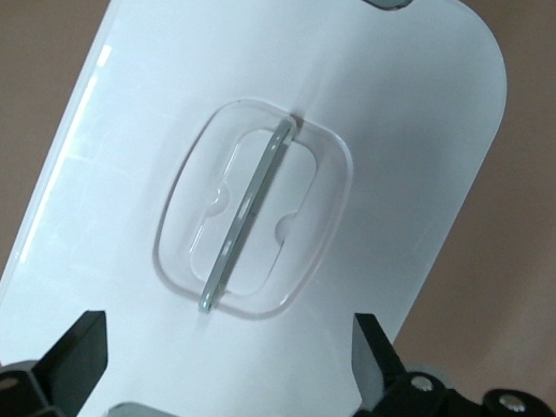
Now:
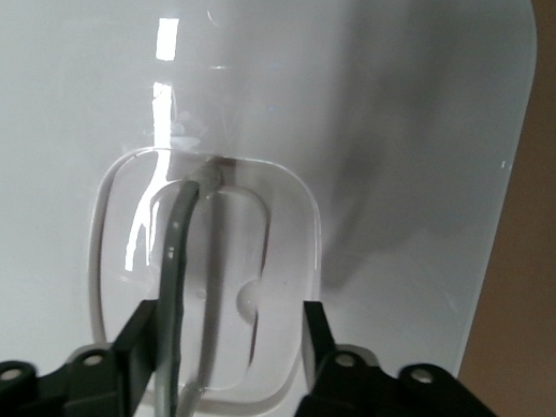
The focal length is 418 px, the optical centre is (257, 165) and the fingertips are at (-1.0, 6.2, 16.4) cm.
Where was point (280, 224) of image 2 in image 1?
[322, 180]
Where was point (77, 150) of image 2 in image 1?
[200, 84]
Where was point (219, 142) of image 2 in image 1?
[302, 108]
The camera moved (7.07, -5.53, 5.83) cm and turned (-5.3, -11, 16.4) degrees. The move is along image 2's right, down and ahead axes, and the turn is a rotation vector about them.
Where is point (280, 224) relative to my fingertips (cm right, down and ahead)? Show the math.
Match in image 1: (322, 180)
Lens distortion: small
Without the rotation = (322, 180) rotated by (5.3, 11, -16.4) degrees = (403, 110)
Disparity in x = 403 - 280 = 123 px
Pixels from centre = 403 - 257 = 146 px
Depth = (focal length * move right - pixels from centre * move ahead) / disparity = (418 * 7.07 - 146 * 5.83) / 123 = (2955.26 - 851.18) / 123 = 2104.08 / 123 = 17.1 cm
Right of the camera = (x - centre x) * depth / focal length = (280 - 257) * 17.1 / 418 = 0.9 cm
Down from the camera = (y - centre y) * depth / focal length = (224 - 165) * 17.1 / 418 = 2.4 cm
Offset = (right, down, depth) - fingertips = (0.9, 2.4, 17.1) - (-1.0, 6.2, 16.4) = (1.9, -3.8, 0.7) cm
Would the fingertips close on that exact spot? no
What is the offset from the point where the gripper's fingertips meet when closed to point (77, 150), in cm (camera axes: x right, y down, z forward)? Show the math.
Match in image 1: (200, 84)
Lens distortion: small
Without the rotation = (200, 84) rotated by (5.3, 11, -16.4) degrees = (253, 53)
Disparity in x = 253 - 77 = 176 px
Pixels from centre = 253 - 257 = -4 px
Depth = (focal length * move right - pixels from centre * move ahead) / disparity = (418 * 7.07 - (-4) * 5.83) / 176 = (2955.26 - (-23.32)) / 176 = 2978.58 / 176 = 16.9 cm
Right of the camera = (x - centre x) * depth / focal length = (77 - 257) * 16.9 / 418 = -7.3 cm
Down from the camera = (y - centre y) * depth / focal length = (150 - 165) * 16.9 / 418 = -0.6 cm
Offset = (right, down, depth) - fingertips = (-7.3, -0.6, 16.9) - (-1.0, 6.2, 16.4) = (-6.3, -6.8, 0.5) cm
Would the fingertips close on that exact spot? no
